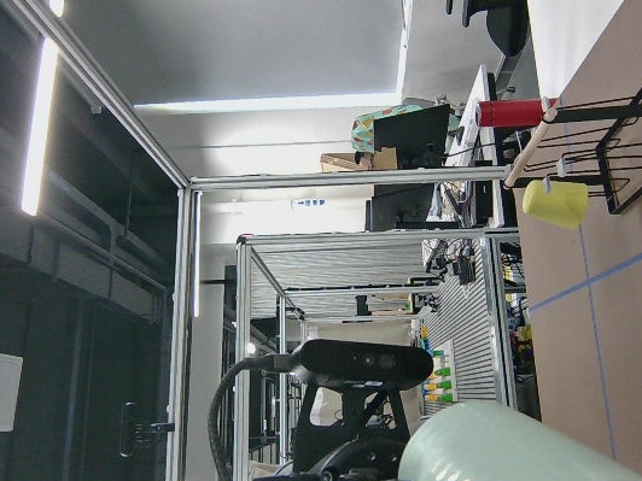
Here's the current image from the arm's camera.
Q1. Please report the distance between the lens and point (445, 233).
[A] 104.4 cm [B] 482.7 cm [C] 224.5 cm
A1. C

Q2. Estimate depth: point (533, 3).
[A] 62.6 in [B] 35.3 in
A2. A

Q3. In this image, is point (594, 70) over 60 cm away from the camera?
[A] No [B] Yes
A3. B

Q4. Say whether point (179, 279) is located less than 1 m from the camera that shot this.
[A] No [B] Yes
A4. A

